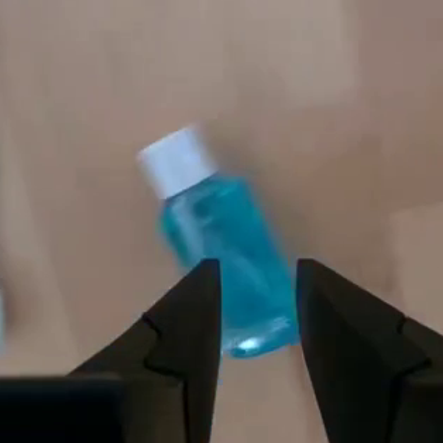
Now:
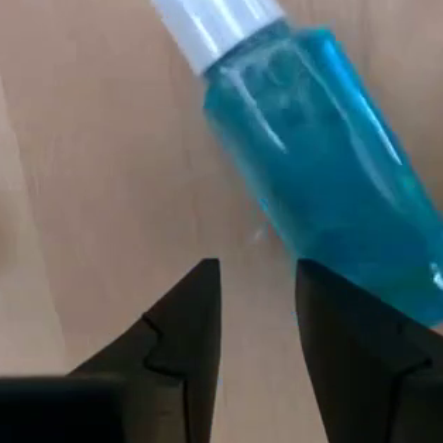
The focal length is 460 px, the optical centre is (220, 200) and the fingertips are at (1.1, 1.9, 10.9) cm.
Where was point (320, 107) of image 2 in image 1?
[231, 222]
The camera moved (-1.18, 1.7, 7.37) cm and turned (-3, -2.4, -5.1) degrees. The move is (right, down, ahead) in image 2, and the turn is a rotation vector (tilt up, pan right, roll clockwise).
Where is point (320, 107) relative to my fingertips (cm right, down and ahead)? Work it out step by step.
In image 1: (231, 222)
Lens distortion: small
With the camera's turn undone = (231, 222) rotated by (3, 2.4, 5.1) degrees = (249, 200)
Disparity in y = 200 - 107 = 93 px
Pixels from centre = 200 - 200 = 0 px
Depth = (focal length × move down - pixels from centre × move ahead) / disparity = (460 × 1.7 - 0 × 7.37) / 93 = (782 - 0) / 93 = 782 / 93 = 8.4 cm
Right of the camera = (x - centre x) × depth / focal length = (320 - 220) × 8.4 / 460 = 1.8 cm
Down from the camera = (y - centre y) × depth / focal length = (107 - 200) × 8.4 / 460 = -1.7 cm
Offset = (right, down, depth) - fingertips = (1.8, -1.7, 8.4) - (1.1, 1.9, 10.9) = (0.7, -3.6, -2.5) cm
Between the fingers? no
